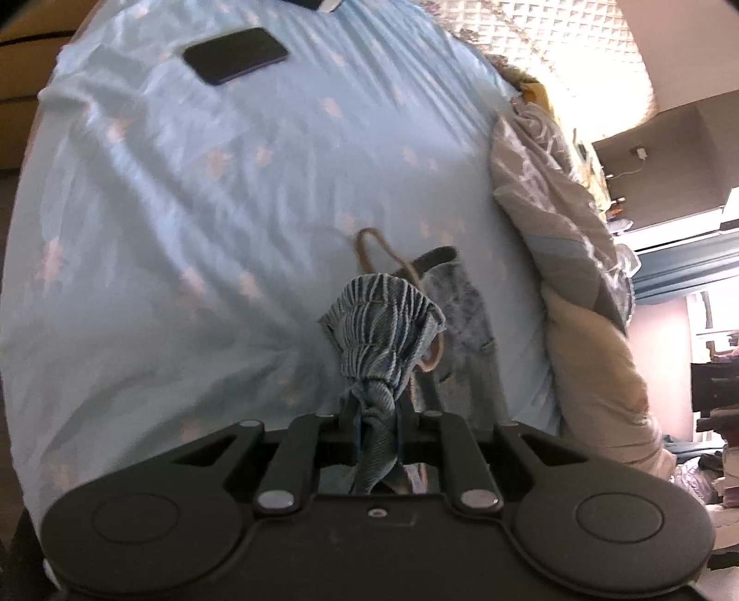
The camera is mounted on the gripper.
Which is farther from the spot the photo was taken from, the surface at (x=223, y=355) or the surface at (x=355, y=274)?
The surface at (x=355, y=274) lies farther out.

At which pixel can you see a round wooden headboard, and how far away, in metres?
I can't see the round wooden headboard here.

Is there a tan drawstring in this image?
Yes.

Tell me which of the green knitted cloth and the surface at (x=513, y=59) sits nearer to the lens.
No green knitted cloth in view, so I can't say.

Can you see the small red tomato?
No.

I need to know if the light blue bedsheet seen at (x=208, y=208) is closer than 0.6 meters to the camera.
Yes.

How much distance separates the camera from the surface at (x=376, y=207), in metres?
The depth is 0.400 meters.

